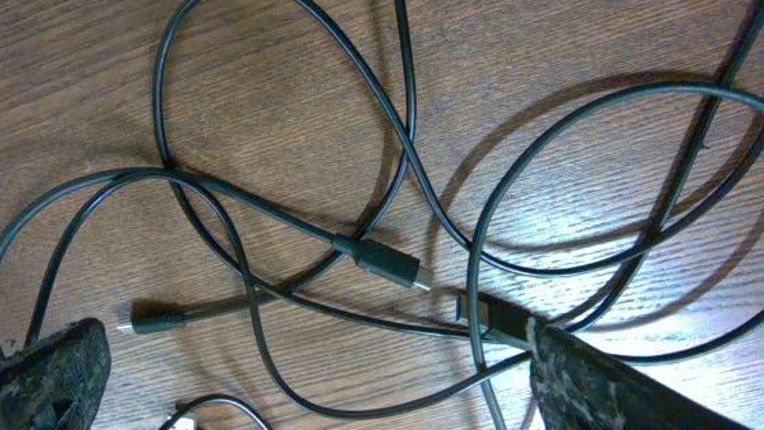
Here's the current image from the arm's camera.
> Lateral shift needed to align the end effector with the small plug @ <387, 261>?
Right: 24 millimeters
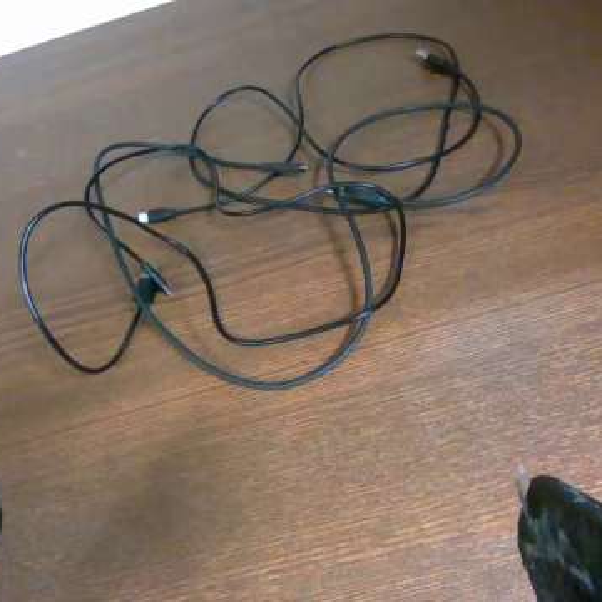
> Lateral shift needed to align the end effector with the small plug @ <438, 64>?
Right: 142 millimeters
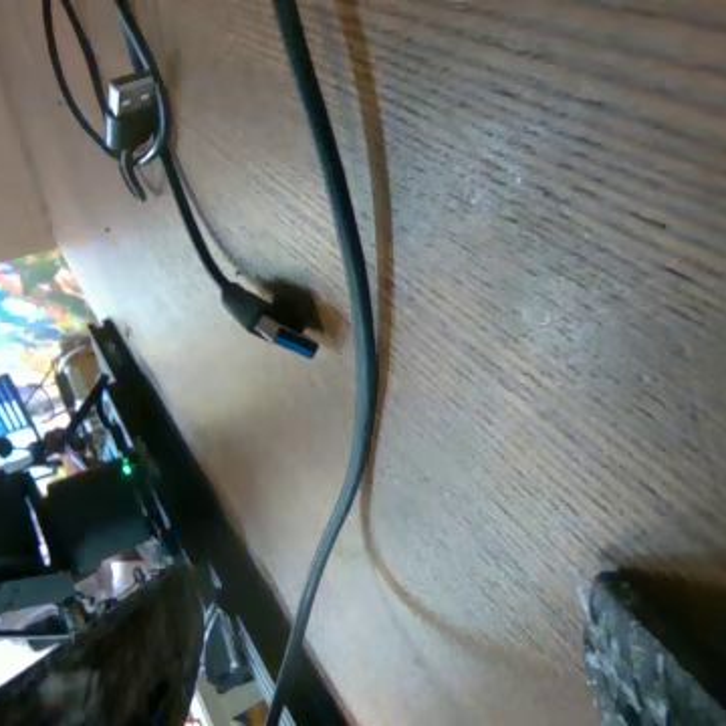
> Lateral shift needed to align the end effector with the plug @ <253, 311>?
Left: 39 millimeters
